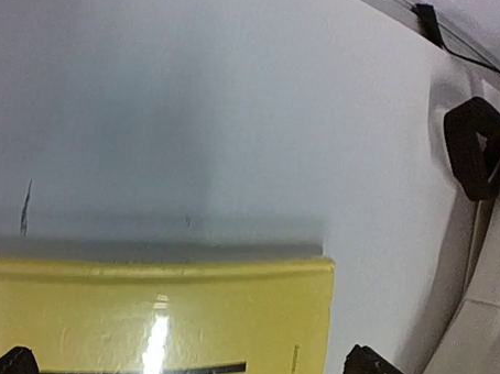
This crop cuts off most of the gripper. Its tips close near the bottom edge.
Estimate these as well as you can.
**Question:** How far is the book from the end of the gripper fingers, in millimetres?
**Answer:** Distance is 90 mm.

